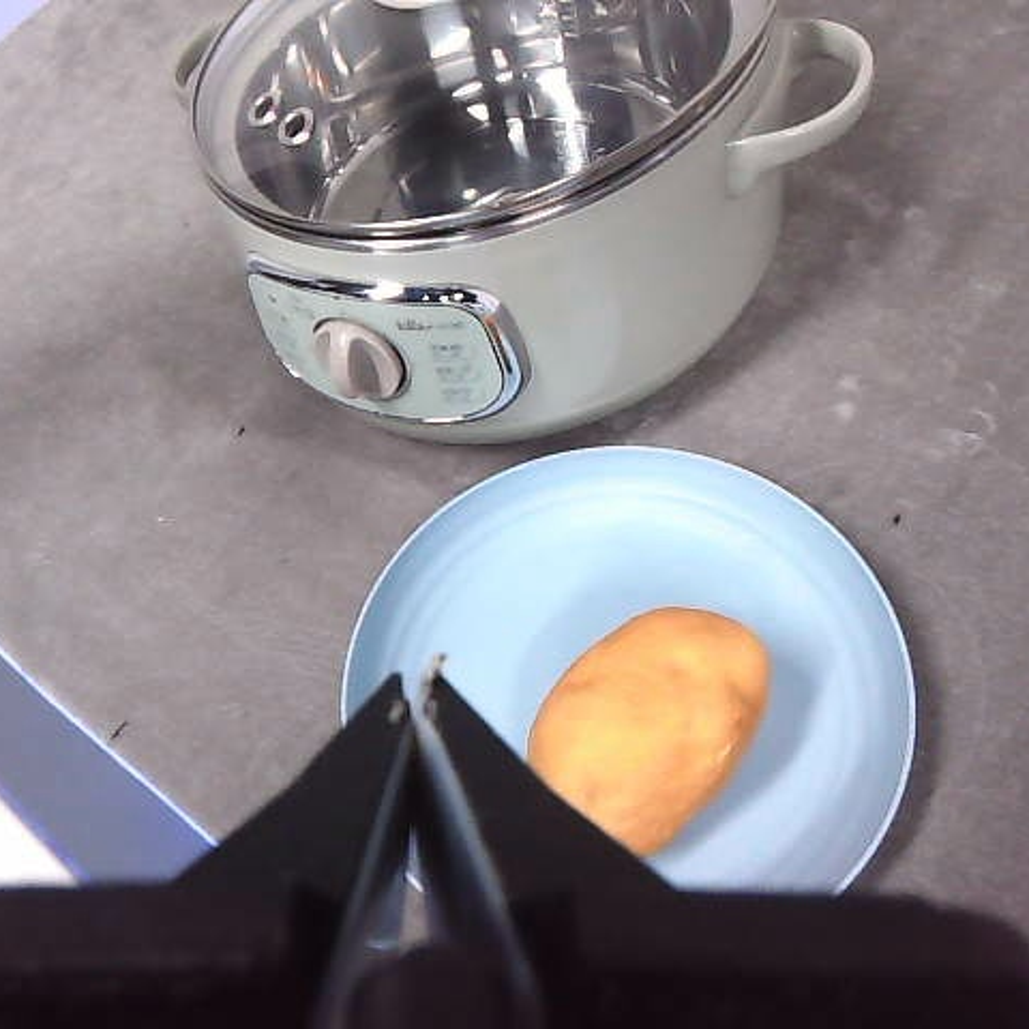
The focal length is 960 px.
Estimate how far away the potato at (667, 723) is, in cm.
29.2
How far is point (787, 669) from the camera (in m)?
0.351
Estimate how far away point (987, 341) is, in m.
0.407
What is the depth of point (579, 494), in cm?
40.4
